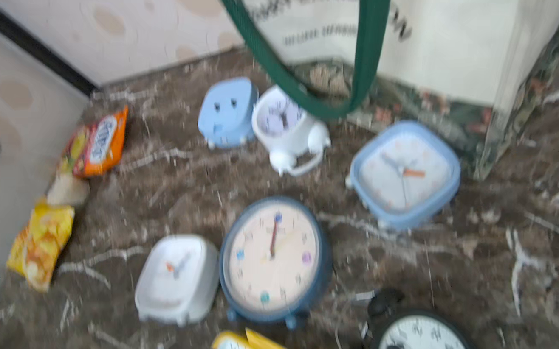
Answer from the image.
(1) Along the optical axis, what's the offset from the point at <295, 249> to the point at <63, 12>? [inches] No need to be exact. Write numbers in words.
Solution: Thirteen inches.
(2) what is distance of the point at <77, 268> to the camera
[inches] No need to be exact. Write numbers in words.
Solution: Nineteen inches.
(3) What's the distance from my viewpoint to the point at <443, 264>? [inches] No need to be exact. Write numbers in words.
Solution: Ten inches.
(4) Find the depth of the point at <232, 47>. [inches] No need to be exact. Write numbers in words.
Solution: Twenty-four inches.
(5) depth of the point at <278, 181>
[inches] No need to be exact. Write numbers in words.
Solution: Fifteen inches.
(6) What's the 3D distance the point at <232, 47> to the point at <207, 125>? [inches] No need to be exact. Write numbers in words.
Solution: Ten inches.
